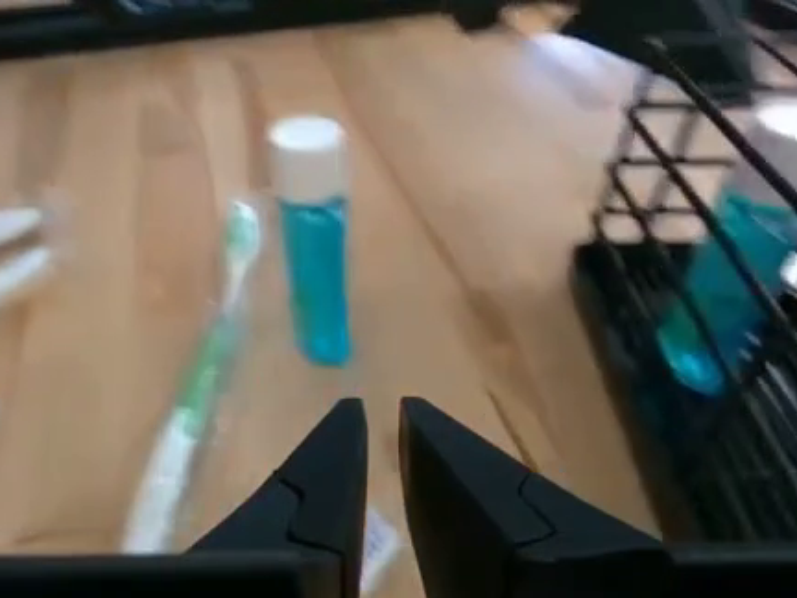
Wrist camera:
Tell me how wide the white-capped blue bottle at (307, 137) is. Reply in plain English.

The true width of the white-capped blue bottle at (307, 137) is 2.0cm.

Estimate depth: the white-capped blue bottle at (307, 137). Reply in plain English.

Relative to the camera, the white-capped blue bottle at (307, 137) sits at a depth of 18.0cm.

